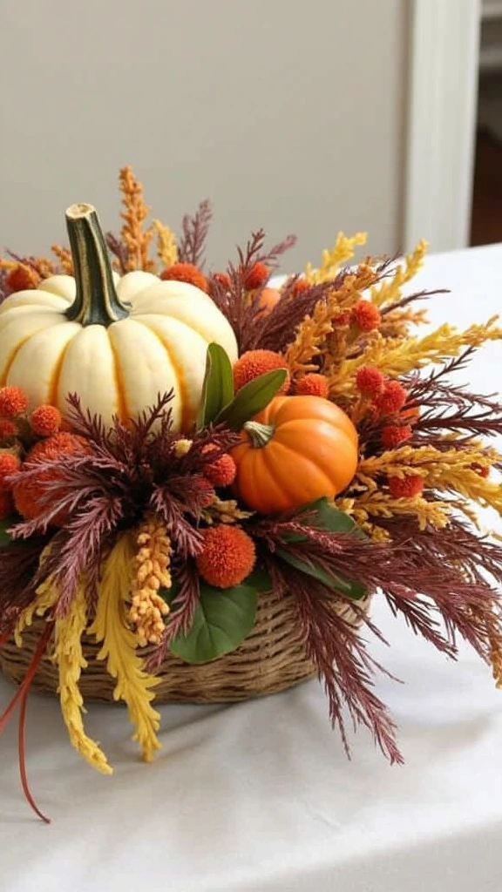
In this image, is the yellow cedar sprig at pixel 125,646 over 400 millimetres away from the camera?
Yes

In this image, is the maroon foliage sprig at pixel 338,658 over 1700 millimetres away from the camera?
No

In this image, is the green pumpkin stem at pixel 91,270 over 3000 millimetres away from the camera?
No

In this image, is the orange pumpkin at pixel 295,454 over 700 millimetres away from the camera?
Yes

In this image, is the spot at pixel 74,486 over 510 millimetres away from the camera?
Yes

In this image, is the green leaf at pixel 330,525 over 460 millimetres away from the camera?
Yes

